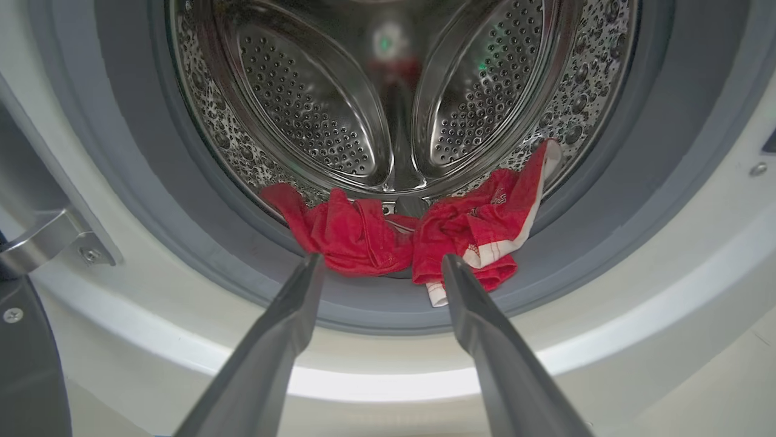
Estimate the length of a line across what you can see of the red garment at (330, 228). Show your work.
Actual size ~ 11.8 cm
Edge pixels: (283, 215), (412, 251)
Apparent size = sqrt((412 - 283)**2 + (251 - 215)**2) = 134 px
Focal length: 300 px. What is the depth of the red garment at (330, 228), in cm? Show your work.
Distance = focal length * actual size / apparent size = 300 * 11.8 / 134 = 26.4 cm
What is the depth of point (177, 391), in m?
0.241
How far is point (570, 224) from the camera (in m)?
0.213
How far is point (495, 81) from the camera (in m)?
0.451
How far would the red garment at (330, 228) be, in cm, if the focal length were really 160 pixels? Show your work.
Distance = focal length * actual size / apparent size = 160 * 11.8 / 134 = 14.1 cm
